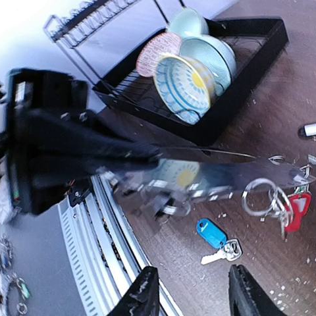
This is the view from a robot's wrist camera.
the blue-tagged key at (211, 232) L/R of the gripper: Right.
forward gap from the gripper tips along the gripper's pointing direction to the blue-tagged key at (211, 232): 150mm.
